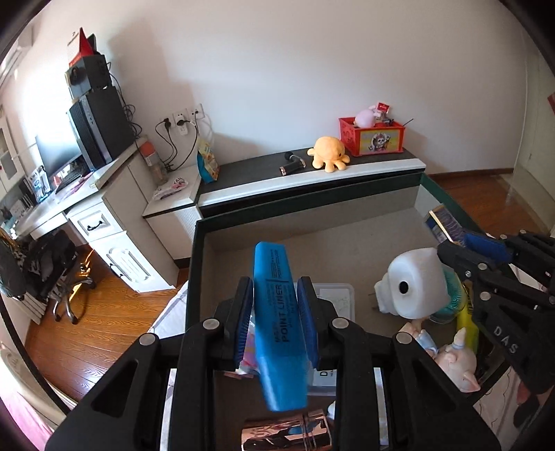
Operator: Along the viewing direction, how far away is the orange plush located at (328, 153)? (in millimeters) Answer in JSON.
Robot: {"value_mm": 907}
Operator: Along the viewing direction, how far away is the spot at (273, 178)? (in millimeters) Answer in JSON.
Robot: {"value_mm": 955}
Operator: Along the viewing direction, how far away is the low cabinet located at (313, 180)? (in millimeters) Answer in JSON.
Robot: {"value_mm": 892}
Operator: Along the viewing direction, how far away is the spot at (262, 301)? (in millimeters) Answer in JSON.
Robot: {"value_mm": 103}
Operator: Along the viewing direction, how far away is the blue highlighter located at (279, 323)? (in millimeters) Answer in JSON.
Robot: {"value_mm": 95}
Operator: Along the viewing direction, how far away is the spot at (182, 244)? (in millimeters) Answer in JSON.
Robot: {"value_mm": 1059}
